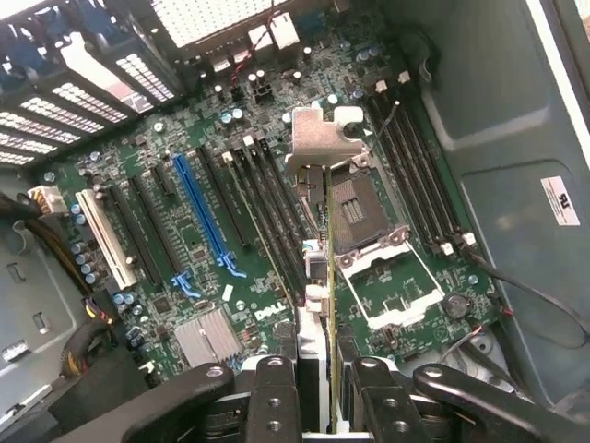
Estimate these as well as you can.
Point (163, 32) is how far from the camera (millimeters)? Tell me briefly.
Depth: 236 mm.
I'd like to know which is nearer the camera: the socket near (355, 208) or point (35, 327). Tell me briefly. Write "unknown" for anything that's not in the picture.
Looks like point (35, 327).
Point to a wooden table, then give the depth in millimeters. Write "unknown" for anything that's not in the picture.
unknown
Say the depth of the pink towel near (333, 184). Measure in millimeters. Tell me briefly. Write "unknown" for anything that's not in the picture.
unknown
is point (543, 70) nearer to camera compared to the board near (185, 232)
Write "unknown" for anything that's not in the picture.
Yep.
